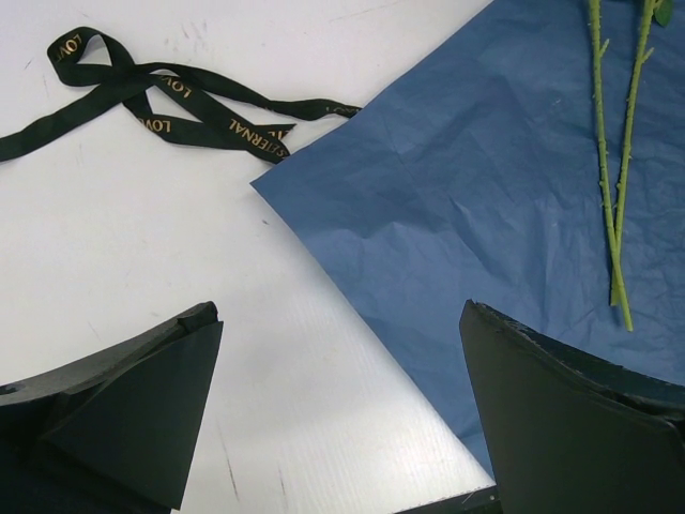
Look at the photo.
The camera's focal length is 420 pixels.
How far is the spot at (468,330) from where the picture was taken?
About 14.2 centimeters.

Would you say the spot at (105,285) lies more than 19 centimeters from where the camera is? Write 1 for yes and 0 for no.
1

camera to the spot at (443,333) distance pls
About 35.0 centimeters.

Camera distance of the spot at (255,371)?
About 37.8 centimeters.

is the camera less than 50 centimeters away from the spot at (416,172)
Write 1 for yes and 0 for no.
1

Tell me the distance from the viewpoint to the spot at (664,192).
About 37.3 centimeters.

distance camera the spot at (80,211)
About 39.9 centimeters.

